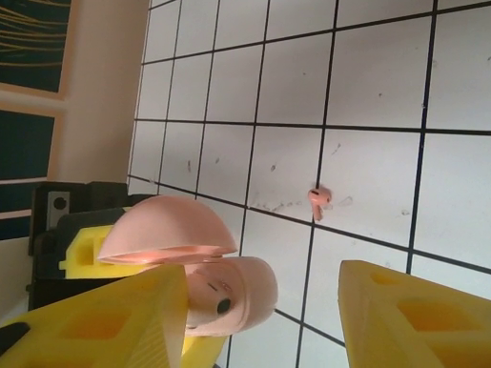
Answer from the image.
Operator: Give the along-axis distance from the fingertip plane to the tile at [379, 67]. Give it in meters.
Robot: 0.274 meters
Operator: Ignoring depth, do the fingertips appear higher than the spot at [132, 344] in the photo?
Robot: Yes
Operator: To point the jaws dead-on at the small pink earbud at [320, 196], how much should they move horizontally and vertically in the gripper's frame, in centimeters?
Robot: 6.3 centimeters to the right, 13.8 centimeters down
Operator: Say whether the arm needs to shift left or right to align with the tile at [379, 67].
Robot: Right
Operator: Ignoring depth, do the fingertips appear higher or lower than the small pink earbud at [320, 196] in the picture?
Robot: Lower
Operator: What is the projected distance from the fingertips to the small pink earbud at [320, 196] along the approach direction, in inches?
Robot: 9.4 inches
